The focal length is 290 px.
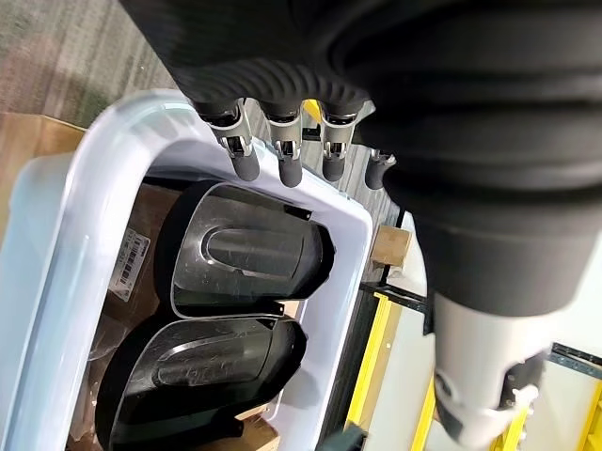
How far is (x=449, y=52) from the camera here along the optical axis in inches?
1.75

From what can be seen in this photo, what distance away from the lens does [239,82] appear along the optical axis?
3.35 inches

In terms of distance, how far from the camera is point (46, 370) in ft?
0.491

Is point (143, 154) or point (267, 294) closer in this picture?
point (143, 154)

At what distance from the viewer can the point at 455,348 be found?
0.219 feet

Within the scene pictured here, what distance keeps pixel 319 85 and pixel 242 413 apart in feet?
1.442

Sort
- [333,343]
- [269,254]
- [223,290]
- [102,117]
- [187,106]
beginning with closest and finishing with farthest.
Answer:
[102,117] → [187,106] → [223,290] → [269,254] → [333,343]

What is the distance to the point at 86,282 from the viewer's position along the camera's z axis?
15.3cm

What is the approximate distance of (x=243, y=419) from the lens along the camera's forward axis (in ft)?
1.372

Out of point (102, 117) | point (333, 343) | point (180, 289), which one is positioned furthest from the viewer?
point (333, 343)

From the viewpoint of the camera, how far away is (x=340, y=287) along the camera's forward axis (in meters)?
0.531

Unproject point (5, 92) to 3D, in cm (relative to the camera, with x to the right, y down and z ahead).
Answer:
(-49.3, -24.4, 47.1)

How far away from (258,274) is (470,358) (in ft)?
1.095

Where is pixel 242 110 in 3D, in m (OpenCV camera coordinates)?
(-0.028, -0.056, 0.125)

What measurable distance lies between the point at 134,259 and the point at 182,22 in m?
0.304

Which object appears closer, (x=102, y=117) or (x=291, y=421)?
(x=102, y=117)

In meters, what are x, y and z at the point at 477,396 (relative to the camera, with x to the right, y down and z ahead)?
(0.039, 0.036, 0.068)

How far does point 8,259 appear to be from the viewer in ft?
0.563

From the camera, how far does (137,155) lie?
16.4 centimetres

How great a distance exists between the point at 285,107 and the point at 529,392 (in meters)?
0.122

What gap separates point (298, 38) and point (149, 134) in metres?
0.141

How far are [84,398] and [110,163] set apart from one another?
27.1cm

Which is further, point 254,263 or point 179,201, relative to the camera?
point 254,263
